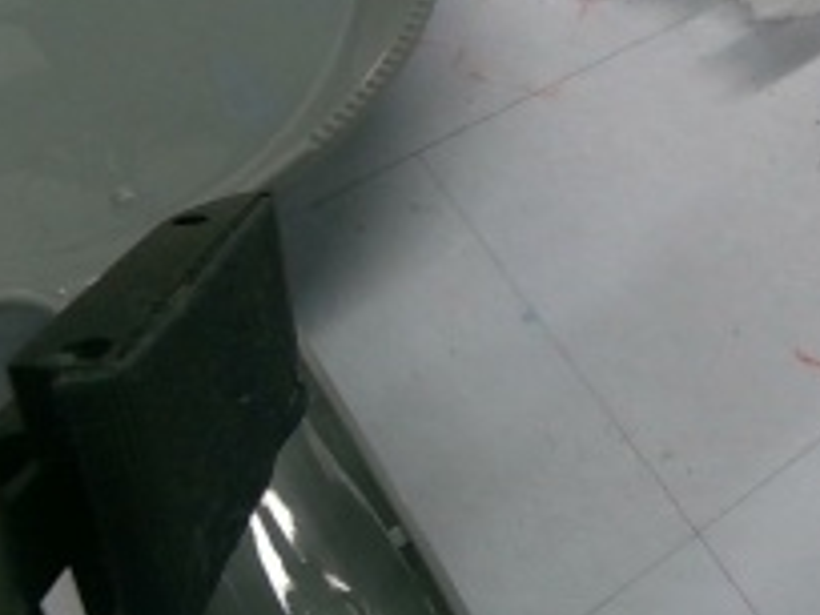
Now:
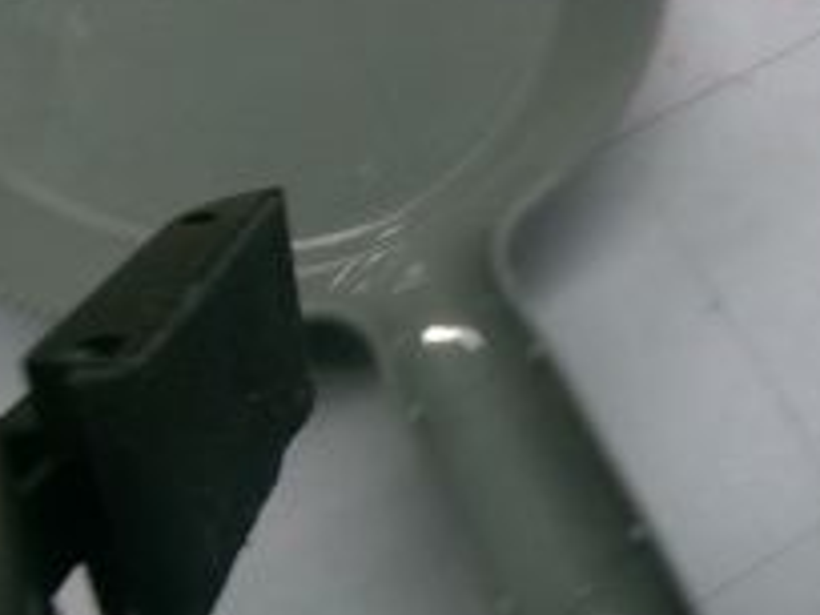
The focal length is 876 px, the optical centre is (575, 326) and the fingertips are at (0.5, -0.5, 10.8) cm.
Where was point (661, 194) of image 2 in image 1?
[465, 205]
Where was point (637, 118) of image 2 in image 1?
[437, 131]
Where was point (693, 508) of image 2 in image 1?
[513, 547]
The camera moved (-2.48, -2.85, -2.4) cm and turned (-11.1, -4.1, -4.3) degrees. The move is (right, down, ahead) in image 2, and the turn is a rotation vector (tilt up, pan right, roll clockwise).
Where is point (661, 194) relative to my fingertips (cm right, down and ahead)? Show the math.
In image 1: (465, 205)
Lens distortion: small
Without the rotation = (465, 205) rotated by (11.1, 4.1, 4.3) degrees = (541, 20)
Shift in y = 20 - 194 = -174 px
Pixels from centre = 20 - 326 = -306 px
Depth = (focal length * move down - pixels from centre * move ahead) / shift = (876 * (-2.85) - (-306) * (-2.4)) / (-174) = (-2496.6 - 734.4) / (-174) = -3231 / (-174) = 18.6 cm
Right of the camera = (x - centre x) * depth / focal length = (661 - 575) * 18.6 / 876 = 1.8 cm
Down from the camera = (y - centre y) * depth / focal length = (194 - 326) * 18.6 / 876 = -2.8 cm
Offset = (right, down, depth) - fingertips = (1.8, -2.8, 18.6) - (0.5, -0.5, 10.8) = (1.3, -2.3, 7.8) cm
Would closing now pinch that exact spot? no
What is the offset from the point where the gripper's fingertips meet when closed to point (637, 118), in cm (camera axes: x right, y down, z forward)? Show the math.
In image 1: (437, 131)
Lens distortion: small
Without the rotation = (437, 131) rotated by (11.1, 4.1, 4.3) degrees = (516, -63)
Shift in y = -63 - 118 = -181 px
Pixels from centre = -63 - 326 = -389 px
Depth = (focal length * move down - pixels from centre * move ahead) / shift = (876 * (-2.85) - (-389) * (-2.4)) / (-181) = (-2496.6 - 933.6) / (-181) = -3430.2 / (-181) = 19.0 cm
Right of the camera = (x - centre x) * depth / focal length = (637 - 575) * 19.0 / 876 = 1.3 cm
Down from the camera = (y - centre y) * depth / focal length = (118 - 326) * 19.0 / 876 = -4.5 cm
Offset = (right, down, depth) - fingertips = (1.3, -4.5, 19.0) - (0.5, -0.5, 10.8) = (0.8, -4.0, 8.2) cm
Would closing now pinch that exact spot? no
